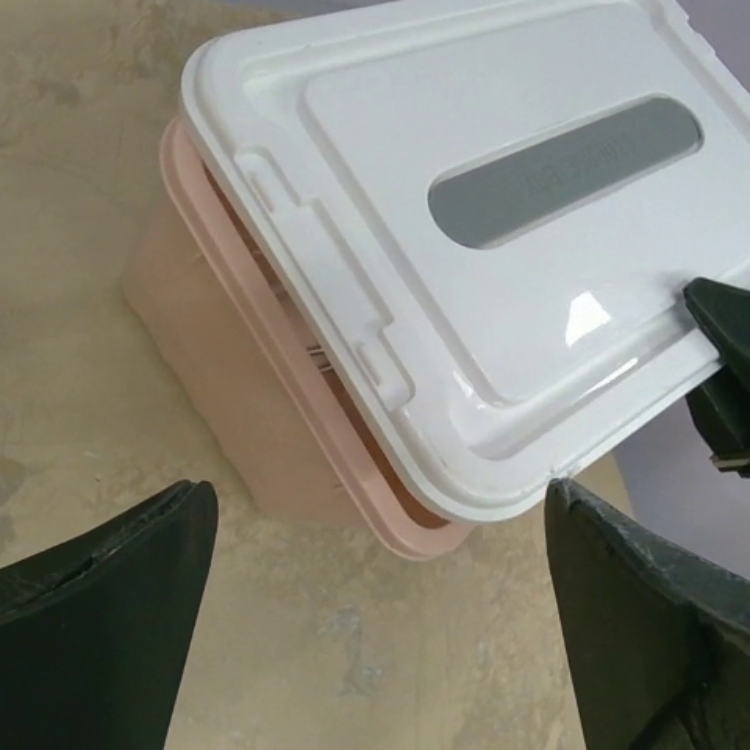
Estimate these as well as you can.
**Question:** pointing line of jaws within 2 cm of the lid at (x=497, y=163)
a) Yes b) No
**Answer:** b

**Question:** Along the approach direction, how far must the gripper still advance to reach the lid?
a) 8.2 cm b) 17.4 cm
**Answer:** b

